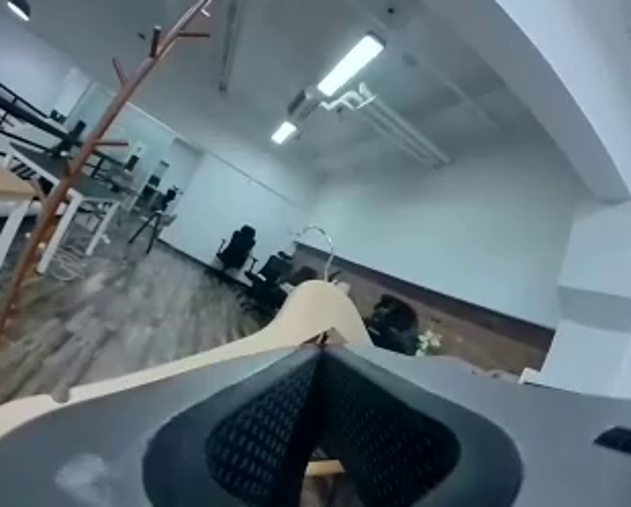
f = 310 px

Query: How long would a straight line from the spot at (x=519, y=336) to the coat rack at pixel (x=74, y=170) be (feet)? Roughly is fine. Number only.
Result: 8
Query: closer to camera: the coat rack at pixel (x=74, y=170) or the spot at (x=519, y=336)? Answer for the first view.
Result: coat rack at pixel (x=74, y=170)
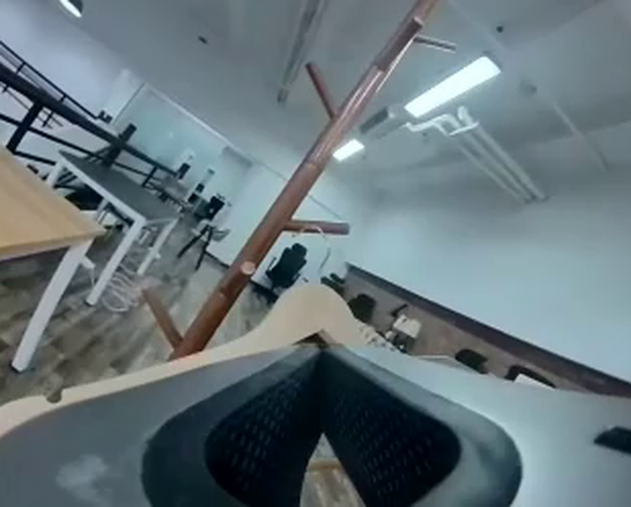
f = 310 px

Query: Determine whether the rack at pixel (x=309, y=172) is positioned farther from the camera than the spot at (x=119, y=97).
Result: no
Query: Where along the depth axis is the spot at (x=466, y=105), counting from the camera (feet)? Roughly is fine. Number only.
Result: 9
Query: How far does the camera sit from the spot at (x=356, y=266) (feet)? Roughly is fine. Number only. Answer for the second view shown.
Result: 19
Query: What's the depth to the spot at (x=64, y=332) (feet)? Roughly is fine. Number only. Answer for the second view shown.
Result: 5
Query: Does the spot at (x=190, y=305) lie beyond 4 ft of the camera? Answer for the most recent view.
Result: yes
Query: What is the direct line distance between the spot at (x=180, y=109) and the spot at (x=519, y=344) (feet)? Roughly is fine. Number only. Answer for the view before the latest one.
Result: 20
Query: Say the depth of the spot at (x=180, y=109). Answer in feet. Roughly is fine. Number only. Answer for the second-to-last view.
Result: 17
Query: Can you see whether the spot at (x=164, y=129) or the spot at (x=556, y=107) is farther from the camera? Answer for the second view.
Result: spot at (x=164, y=129)
